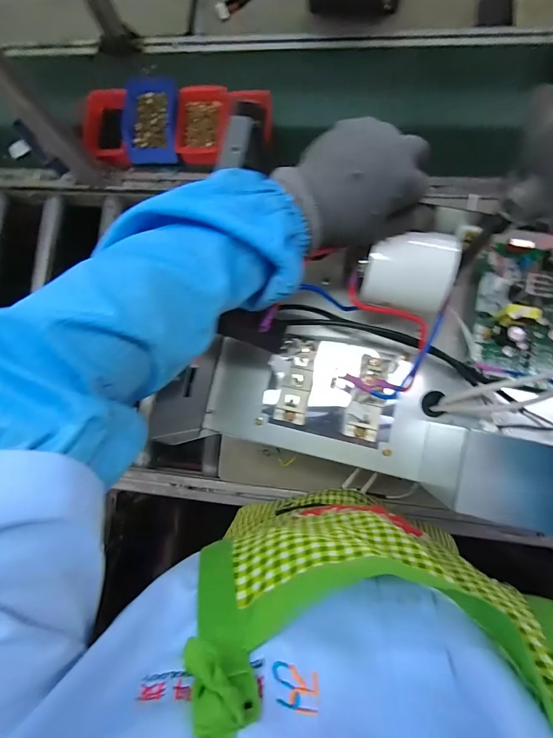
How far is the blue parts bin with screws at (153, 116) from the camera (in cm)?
77.1
